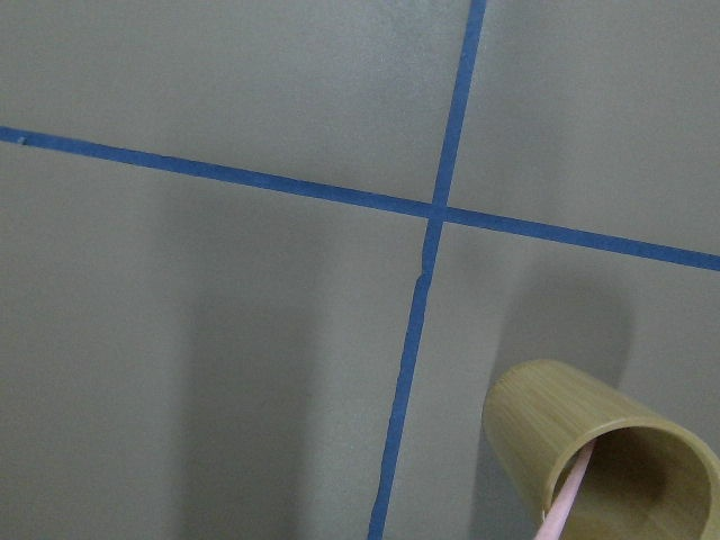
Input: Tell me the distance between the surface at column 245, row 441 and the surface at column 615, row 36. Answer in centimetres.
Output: 35.8 cm.
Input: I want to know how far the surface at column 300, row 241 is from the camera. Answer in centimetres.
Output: 34.2 cm.
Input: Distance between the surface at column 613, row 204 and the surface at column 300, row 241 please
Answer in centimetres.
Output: 20.5 cm.
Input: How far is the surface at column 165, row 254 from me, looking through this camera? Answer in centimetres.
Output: 34.3 cm.
